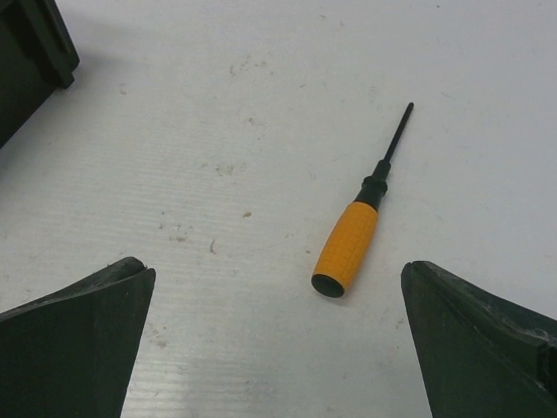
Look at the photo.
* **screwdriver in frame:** Yes
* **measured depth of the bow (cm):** No bow in this image
